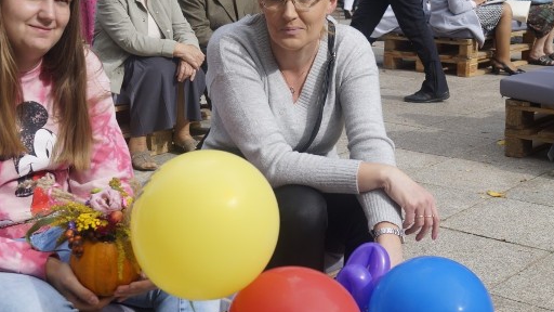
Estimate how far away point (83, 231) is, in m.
2.422
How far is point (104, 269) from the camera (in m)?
2.396
